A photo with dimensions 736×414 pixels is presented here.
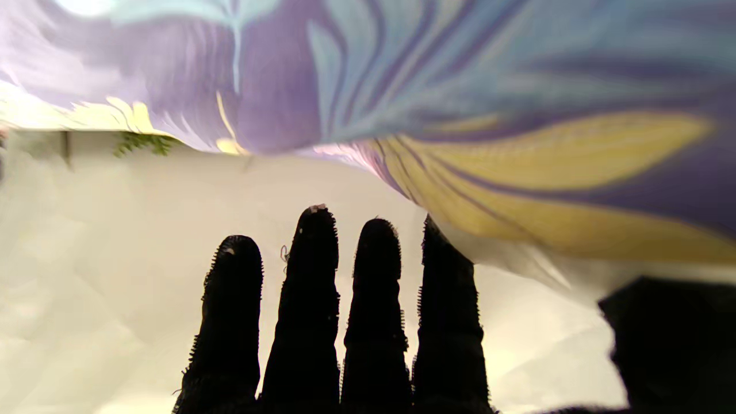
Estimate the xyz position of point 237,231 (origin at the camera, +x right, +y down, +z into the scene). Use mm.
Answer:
(-191, 33, 486)

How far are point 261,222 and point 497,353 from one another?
1.515ft

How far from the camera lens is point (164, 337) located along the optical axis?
44.0 cm

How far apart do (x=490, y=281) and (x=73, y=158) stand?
0.750 metres

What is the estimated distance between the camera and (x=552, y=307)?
1.859 feet

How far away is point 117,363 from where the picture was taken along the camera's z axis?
429 millimetres

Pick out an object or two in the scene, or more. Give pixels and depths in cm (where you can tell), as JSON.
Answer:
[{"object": "white pillow", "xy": [115, 259], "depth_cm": 47.2}, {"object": "pillowcase", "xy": [460, 85]}]

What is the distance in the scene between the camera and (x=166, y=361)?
430mm

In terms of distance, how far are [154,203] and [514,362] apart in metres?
0.658

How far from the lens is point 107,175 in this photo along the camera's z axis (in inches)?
20.05

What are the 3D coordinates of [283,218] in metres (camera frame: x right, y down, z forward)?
(-0.123, 0.013, 0.495)

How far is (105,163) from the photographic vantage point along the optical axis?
51.4 cm

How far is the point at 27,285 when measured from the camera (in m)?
0.467

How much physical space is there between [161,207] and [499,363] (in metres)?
0.619

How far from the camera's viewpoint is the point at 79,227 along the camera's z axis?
1.598ft
